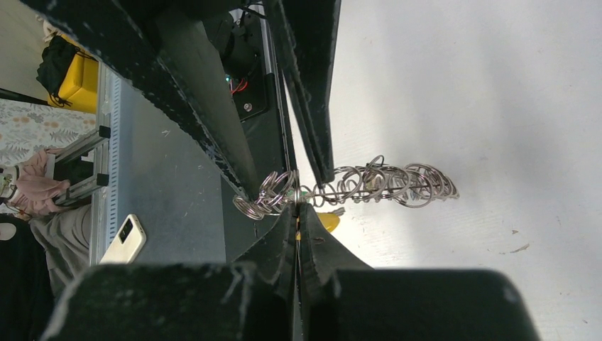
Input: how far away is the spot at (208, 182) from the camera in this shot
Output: 542 mm
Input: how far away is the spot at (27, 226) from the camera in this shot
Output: 892 mm
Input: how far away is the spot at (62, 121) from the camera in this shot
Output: 2123 mm
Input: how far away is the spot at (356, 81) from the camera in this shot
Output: 418 mm
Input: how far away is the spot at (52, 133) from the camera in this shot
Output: 2066 mm
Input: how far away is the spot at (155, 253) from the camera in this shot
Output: 592 mm
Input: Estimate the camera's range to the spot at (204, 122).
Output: 98 mm
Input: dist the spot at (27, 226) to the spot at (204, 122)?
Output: 1122 mm
